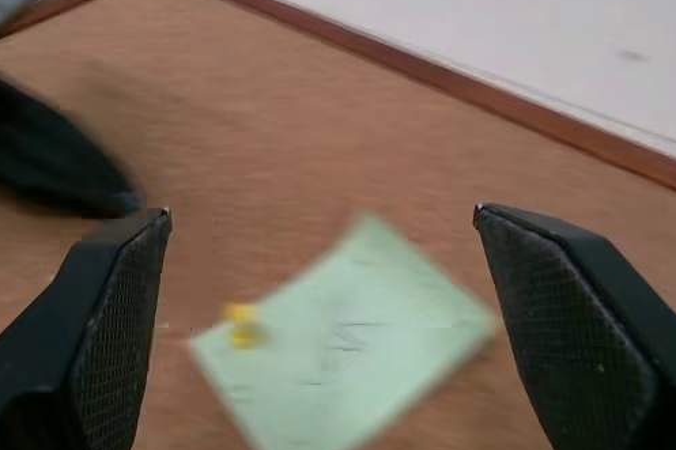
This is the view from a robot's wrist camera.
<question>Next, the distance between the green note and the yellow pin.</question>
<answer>about 3.2cm</answer>
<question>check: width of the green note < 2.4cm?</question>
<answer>no</answer>
